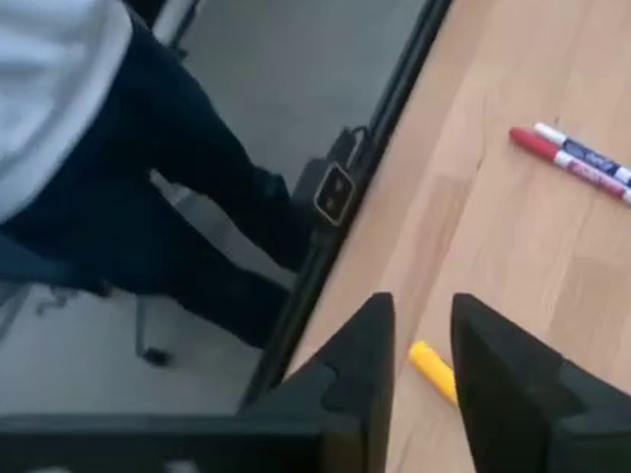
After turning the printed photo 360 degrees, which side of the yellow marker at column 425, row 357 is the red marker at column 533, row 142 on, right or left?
right
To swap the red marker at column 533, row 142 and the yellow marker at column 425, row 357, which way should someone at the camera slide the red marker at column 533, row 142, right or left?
left
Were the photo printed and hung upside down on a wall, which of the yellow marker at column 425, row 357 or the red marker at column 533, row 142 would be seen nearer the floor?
the red marker
